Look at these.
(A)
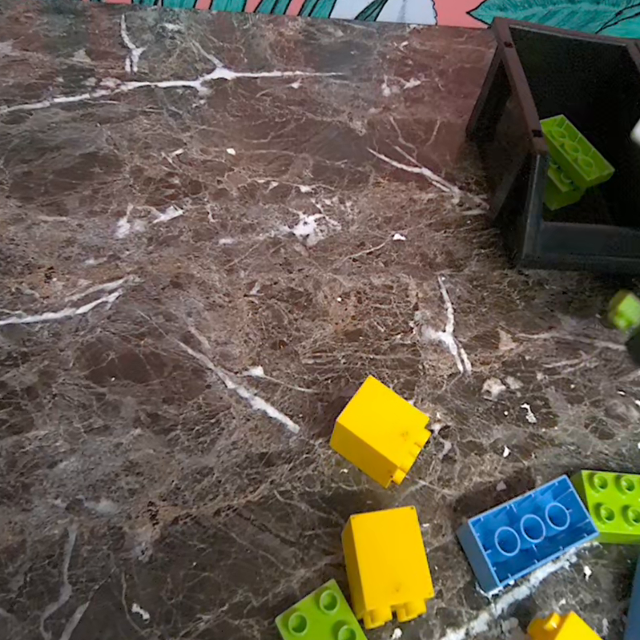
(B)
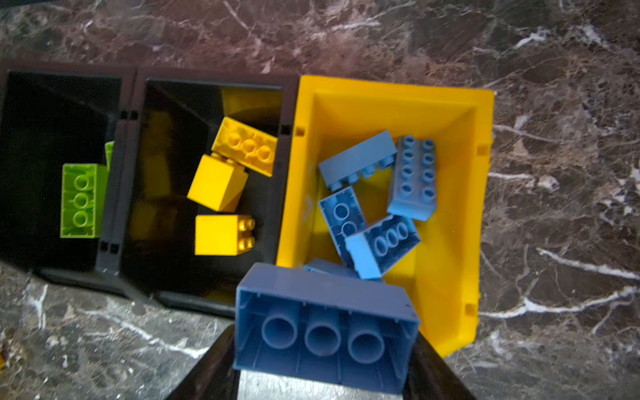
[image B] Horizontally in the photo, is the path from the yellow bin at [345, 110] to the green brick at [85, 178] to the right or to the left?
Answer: left
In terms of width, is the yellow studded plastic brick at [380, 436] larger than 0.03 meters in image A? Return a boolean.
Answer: true
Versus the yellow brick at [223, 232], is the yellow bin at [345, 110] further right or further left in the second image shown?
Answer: right
